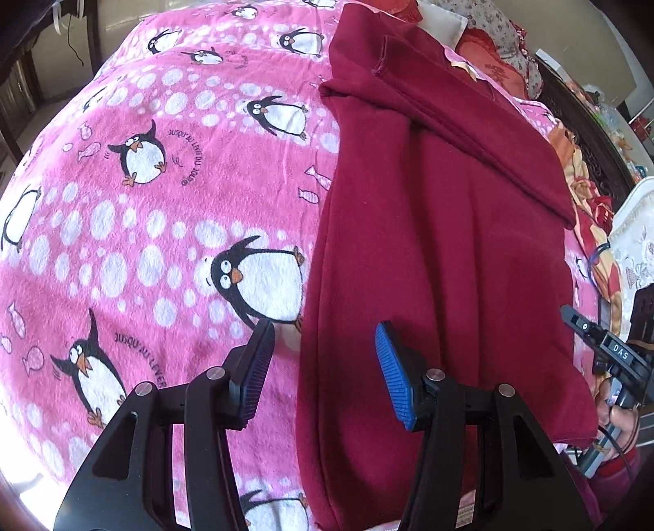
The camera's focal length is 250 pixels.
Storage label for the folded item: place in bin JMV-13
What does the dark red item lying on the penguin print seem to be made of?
It seems to be made of soft fabric, like fleece.
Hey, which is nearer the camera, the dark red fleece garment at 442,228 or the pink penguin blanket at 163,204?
the pink penguin blanket
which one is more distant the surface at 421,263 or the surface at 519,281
the surface at 519,281
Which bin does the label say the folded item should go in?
Bin JMV-13
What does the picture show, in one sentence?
It shows a dark red cloth item laid on a pink penguin-print blanket, with black gripper jaws in the foreground.
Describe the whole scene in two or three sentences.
A dark red piece of fabric lies folded on top of a pink blanket printed with cartoon penguins, white spots and small fish. Black gripper jaws reach in from the bottom edge, one with a blue pad showing. At the right, a hand holds a black handheld device with a cable, and cushions and patterned cloth are in the background.
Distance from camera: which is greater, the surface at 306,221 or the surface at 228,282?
the surface at 306,221
